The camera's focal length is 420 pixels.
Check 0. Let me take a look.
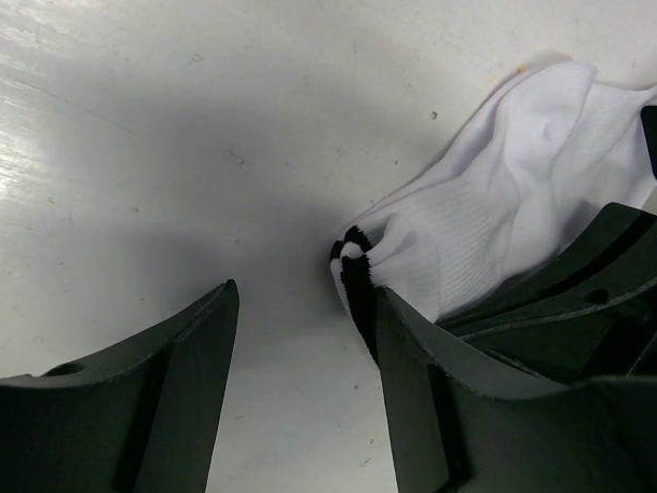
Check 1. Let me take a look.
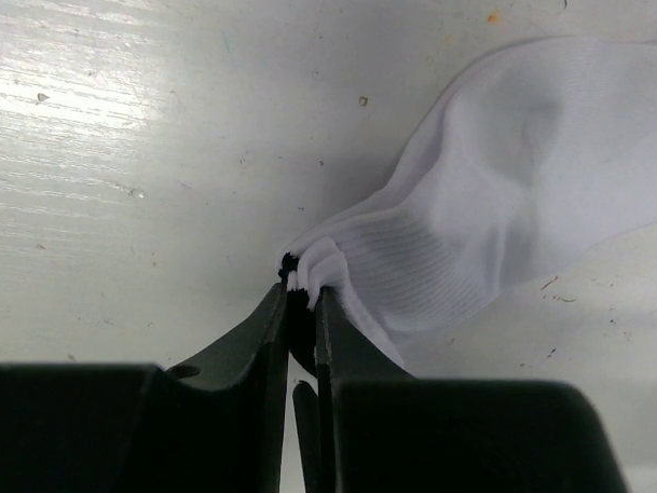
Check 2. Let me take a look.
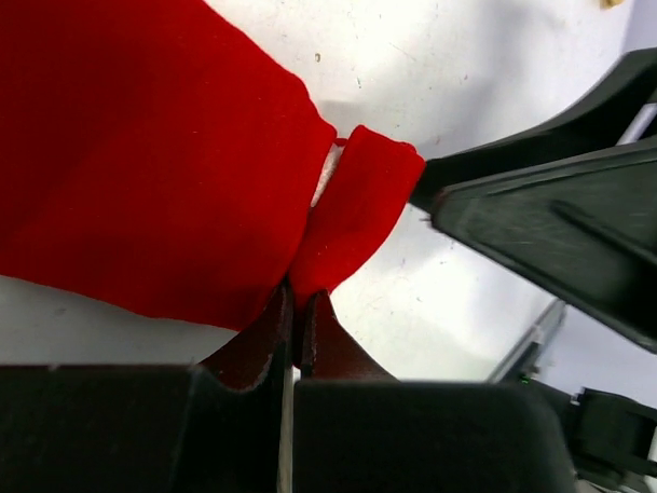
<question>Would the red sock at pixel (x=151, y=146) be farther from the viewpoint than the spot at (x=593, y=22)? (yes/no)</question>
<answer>no</answer>
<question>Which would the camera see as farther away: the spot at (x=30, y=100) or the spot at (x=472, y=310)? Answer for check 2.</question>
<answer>Looks like the spot at (x=472, y=310).</answer>
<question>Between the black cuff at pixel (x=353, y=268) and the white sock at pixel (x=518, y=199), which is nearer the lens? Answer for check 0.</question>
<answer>The black cuff is closer to the camera.</answer>
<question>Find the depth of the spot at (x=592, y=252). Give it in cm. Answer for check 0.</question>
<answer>Maybe 18.3 centimetres.</answer>
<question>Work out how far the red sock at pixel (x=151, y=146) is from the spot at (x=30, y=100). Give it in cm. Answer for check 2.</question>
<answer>Approximately 2.5 centimetres.</answer>
